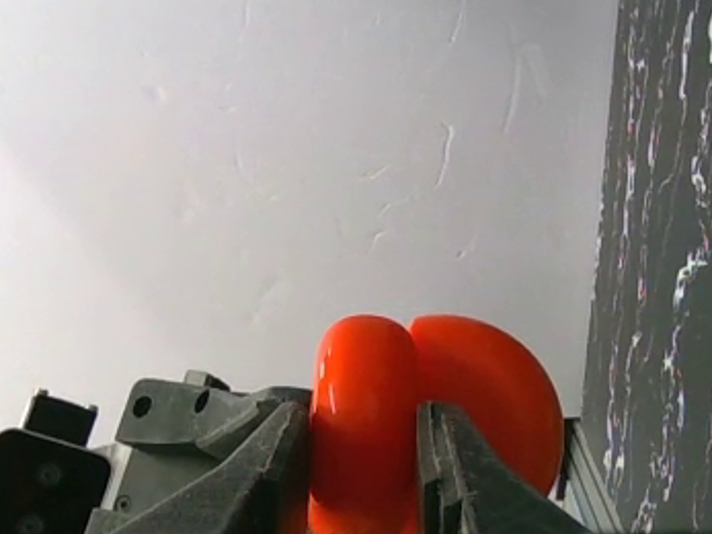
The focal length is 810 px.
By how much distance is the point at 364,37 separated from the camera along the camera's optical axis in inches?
29.25

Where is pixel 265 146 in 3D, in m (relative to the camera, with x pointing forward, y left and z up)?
(0.773, 0.083, 0.111)

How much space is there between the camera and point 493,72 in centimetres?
73.8

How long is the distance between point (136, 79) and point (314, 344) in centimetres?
30.0

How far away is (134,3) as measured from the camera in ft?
2.477

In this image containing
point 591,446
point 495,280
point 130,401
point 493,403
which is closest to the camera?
point 493,403

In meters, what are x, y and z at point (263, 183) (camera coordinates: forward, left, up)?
(0.782, 0.086, 0.078)

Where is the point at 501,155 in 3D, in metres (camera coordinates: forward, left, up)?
(0.754, -0.136, 0.103)

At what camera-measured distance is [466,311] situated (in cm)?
79.1

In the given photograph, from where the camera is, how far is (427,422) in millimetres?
128

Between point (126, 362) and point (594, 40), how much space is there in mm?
550

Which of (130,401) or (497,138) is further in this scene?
(497,138)

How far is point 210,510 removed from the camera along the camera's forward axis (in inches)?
3.54

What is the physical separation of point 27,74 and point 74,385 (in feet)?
1.005

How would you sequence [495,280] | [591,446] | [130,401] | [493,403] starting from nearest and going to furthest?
[493,403], [130,401], [591,446], [495,280]

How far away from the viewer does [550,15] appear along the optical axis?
0.722 metres

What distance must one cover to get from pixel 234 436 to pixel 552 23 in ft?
1.985

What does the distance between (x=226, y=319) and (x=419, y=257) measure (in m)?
0.203

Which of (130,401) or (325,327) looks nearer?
(130,401)

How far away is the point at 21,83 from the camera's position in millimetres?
779

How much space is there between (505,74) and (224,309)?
35.1cm

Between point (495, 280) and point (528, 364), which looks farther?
point (495, 280)

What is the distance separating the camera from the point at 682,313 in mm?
484
